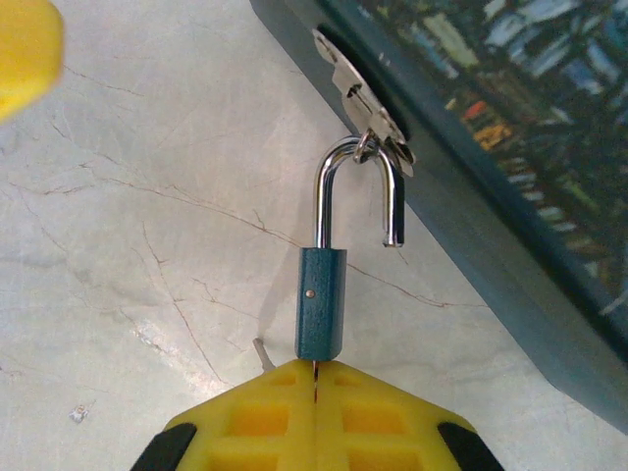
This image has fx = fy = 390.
Point to a small teal padlock. -> (321,304)
Depth to the spot at (81,17), please. Tell me briefly. -> Roughly 5.9 in.
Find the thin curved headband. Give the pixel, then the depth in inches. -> I don't see the thin curved headband anywhere in the frame.
what is distance of the spot at (59,224) to the camera
Tell me briefly. -> 5.7 in.
